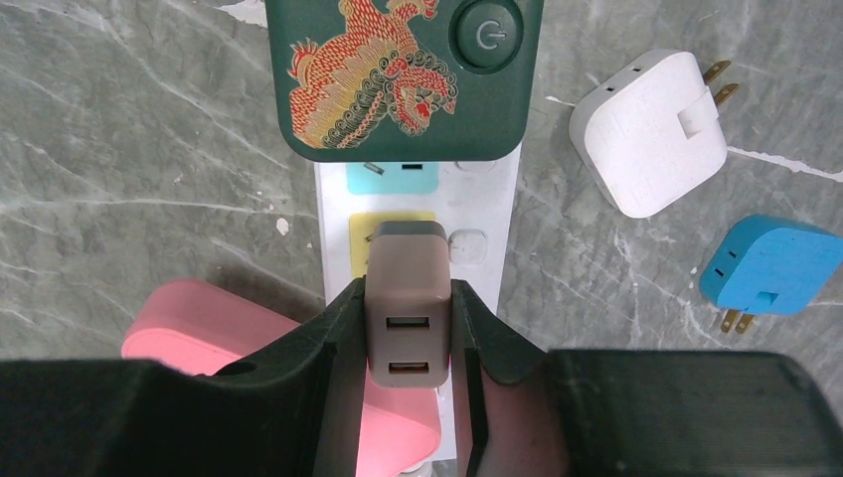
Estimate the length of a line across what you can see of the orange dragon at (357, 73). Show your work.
Actual size: about 3.2 cm
Edges: (290, 76), (447, 70)
Size in the image = sqrt((447 - 290)^2 + (76 - 70)^2) = 157 px
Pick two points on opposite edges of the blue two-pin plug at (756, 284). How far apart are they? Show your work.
Actual size: about 7.4 cm
Edges: (722, 331), (803, 223)
Size in the image = sqrt((803 - 722)^2 + (331 - 223)^2) = 135 px
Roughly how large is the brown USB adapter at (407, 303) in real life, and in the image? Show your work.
Actual size: about 5.5 cm
Edges: (407, 221), (407, 387)
Size in the image = 387 - 221 = 166 px
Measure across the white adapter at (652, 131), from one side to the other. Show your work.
Actual size: about 5.8 cm
Edges: (592, 172), (710, 93)
Size in the image = sqrt((710 - 592)^2 + (172 - 93)^2) = 142 px
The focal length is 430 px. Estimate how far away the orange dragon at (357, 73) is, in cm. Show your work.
Depth = focal length * actual size / size in the image = 430 * 3.2 / 157 = 8.8 cm
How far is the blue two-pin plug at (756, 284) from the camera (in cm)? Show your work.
Depth = focal length * actual size / size in the image = 430 * 7.4 / 135 = 23.6 cm
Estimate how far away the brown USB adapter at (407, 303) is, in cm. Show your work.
Depth = focal length * actual size / size in the image = 430 * 5.5 / 166 = 14.2 cm
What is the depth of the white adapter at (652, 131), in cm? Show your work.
Depth = focal length * actual size / size in the image = 430 * 5.8 / 142 = 17.6 cm
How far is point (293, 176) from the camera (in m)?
0.188
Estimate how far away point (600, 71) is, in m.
0.185
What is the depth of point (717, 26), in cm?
18.2
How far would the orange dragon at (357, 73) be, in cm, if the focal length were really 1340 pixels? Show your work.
Depth = focal length * actual size / size in the image = 1340 * 3.2 / 157 = 27.3 cm
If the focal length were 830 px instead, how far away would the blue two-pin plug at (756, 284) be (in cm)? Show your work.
Depth = focal length * actual size / size in the image = 830 * 7.4 / 135 = 45.5 cm
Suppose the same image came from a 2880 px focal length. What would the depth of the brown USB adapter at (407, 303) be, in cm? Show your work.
Depth = focal length * actual size / size in the image = 2880 * 5.5 / 166 = 95.4 cm
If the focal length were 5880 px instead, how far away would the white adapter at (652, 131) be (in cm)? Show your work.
Depth = focal length * actual size / size in the image = 5880 * 5.8 / 142 = 240.2 cm
